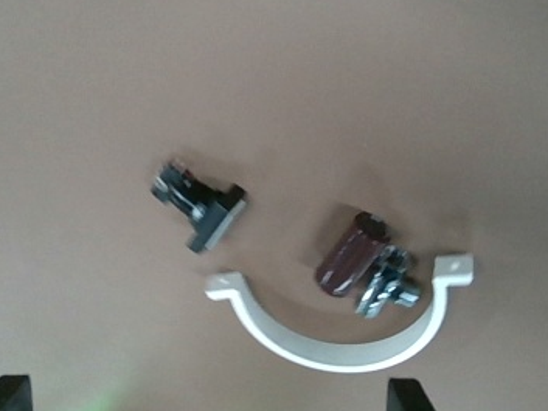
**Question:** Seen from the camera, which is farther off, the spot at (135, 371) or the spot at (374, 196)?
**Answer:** spot at (135, 371)

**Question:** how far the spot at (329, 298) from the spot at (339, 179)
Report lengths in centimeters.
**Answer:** 10.8

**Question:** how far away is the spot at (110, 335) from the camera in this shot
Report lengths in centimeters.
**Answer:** 55.6

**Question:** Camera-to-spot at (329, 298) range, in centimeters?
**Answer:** 48.0

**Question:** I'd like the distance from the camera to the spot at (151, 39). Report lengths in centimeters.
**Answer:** 39.5

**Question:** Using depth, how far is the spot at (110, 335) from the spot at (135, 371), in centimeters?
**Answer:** 4.7

